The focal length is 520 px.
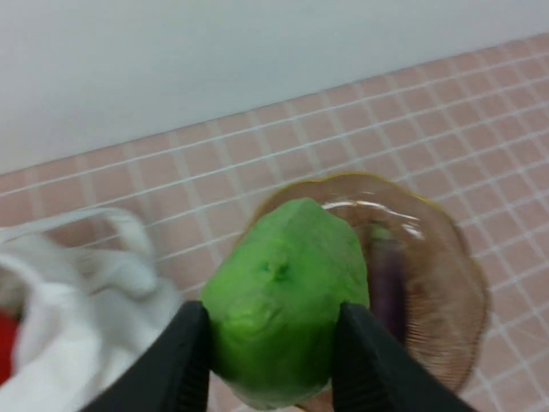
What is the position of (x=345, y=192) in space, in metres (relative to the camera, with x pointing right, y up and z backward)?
(0.073, 0.014, -0.535)

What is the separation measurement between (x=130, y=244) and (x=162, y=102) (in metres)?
0.147

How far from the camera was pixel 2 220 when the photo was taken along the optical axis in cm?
47.9

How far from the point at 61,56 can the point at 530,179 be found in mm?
562

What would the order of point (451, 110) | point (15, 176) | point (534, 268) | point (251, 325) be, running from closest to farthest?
point (251, 325) → point (15, 176) → point (534, 268) → point (451, 110)

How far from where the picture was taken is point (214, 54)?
1.597 feet

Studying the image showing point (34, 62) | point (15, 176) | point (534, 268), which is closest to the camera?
point (34, 62)

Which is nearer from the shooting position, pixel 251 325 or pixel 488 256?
pixel 251 325

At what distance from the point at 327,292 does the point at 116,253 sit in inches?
12.64

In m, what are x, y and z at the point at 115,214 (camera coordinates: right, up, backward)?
(-0.154, -0.008, -0.496)

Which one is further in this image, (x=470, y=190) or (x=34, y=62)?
(x=470, y=190)

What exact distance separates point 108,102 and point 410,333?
360mm

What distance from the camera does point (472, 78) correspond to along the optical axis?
0.742 meters

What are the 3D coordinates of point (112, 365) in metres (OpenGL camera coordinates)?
(-0.096, -0.094, -0.302)

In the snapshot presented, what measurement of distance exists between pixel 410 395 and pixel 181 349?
0.128 ft

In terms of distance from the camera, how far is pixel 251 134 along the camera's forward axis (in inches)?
23.51

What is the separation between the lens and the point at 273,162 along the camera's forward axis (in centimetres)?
58.2

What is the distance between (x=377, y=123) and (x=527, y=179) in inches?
7.99

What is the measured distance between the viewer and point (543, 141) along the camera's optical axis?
70.7 cm

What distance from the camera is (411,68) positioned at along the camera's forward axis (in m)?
0.722

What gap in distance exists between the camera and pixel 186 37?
0.446 metres

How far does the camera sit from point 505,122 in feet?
2.330

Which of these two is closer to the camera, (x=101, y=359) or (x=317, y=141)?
(x=101, y=359)
